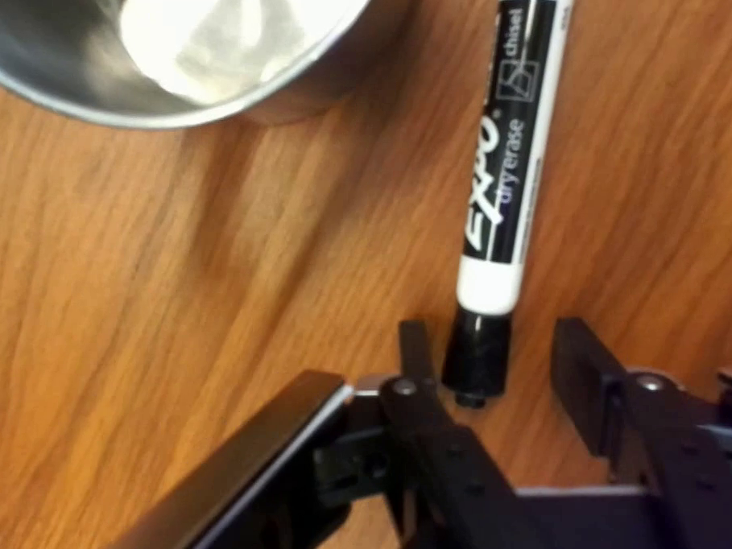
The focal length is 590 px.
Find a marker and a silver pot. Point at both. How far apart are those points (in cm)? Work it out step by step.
Marker: at (511, 137), depth ≈ 14.6 cm
Silver pot: at (298, 68), depth ≈ 9.5 cm
Offset in the image plane ≈ 4.4 cm
Depth offset = 14.6 - 9.5 = 5.1 cm
Straight-line distance = sqrt(offset in the image plane^2 + depth offset^2) = sqrt(4.4^2 + 5.1^2) = 6.7 cm
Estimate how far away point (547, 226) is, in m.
0.162
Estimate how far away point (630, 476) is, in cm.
11.0
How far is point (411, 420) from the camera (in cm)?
11.1
